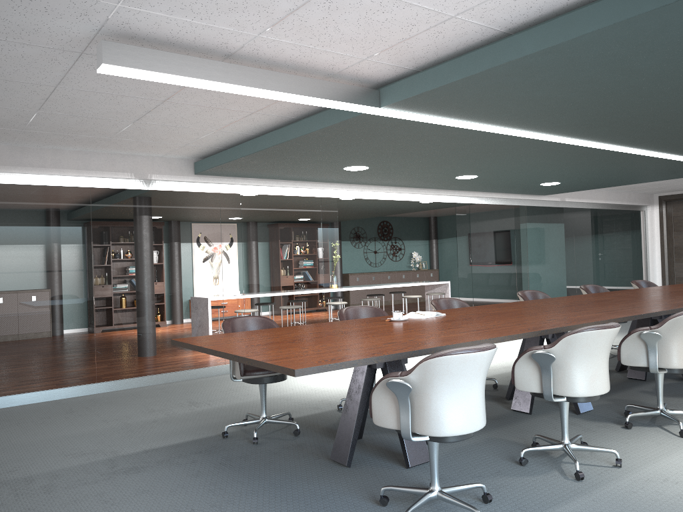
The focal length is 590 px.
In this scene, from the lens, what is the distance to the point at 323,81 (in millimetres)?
3300

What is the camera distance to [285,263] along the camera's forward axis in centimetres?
659

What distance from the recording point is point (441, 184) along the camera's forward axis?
7.34 meters

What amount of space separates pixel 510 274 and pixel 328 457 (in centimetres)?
612

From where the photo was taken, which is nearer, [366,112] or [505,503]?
[505,503]

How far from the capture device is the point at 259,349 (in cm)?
289

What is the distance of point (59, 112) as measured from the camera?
3.98 metres

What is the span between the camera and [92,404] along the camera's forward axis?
495 centimetres

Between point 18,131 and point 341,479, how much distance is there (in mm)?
3515

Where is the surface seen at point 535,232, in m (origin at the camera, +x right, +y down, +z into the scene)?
(3.05, -0.37, 9.27)

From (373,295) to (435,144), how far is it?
584 centimetres

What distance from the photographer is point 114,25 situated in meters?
2.59

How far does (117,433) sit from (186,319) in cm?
195

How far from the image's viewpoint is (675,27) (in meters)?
2.41

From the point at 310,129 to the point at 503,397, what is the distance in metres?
2.56

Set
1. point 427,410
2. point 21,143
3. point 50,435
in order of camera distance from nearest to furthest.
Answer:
point 427,410 → point 50,435 → point 21,143

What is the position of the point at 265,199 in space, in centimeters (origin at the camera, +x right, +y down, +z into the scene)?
(-83, -62, 646)

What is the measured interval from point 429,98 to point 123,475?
269 centimetres

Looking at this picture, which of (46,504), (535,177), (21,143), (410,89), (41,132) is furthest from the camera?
(535,177)

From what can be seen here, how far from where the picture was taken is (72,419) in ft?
14.6

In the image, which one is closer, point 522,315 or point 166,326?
point 522,315

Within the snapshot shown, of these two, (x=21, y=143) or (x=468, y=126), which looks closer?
(x=468, y=126)

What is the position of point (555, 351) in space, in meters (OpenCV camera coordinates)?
(1.08, 0.48, 2.98)
